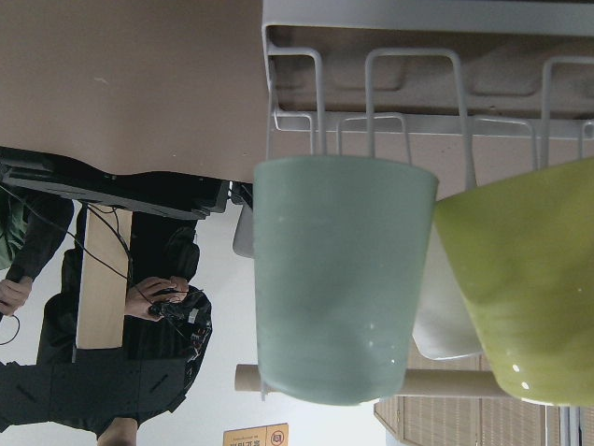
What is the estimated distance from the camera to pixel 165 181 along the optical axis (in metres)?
0.550

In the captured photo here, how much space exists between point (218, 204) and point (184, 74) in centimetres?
32.1

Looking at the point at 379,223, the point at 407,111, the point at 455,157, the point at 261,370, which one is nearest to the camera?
the point at 379,223

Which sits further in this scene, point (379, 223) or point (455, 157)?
point (455, 157)

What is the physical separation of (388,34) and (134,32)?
0.411 feet

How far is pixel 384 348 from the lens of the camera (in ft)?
0.472

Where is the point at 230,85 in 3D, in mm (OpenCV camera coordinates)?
(-42, -87, 275)

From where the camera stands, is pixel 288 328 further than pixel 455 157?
No

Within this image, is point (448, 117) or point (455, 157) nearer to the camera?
point (448, 117)

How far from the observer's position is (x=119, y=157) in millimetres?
442

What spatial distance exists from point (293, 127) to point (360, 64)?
0.077 meters

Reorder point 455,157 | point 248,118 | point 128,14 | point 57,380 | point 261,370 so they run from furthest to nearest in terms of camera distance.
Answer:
1. point 57,380
2. point 455,157
3. point 248,118
4. point 128,14
5. point 261,370

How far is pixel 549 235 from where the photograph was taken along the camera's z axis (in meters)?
0.146

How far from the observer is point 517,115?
302 mm

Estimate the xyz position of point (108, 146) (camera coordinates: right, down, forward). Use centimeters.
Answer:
(-17.7, -7.2, 40.9)

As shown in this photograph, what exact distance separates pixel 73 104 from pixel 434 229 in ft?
0.864

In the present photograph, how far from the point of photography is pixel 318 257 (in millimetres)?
143

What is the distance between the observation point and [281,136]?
1.213 feet

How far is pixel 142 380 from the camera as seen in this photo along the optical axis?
3.370 ft

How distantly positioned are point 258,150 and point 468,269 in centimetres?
27.6

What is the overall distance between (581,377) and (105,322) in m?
1.027

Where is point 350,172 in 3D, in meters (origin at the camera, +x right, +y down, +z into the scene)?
(0.017, -0.016, 0.141)

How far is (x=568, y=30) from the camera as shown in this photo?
17.9 centimetres
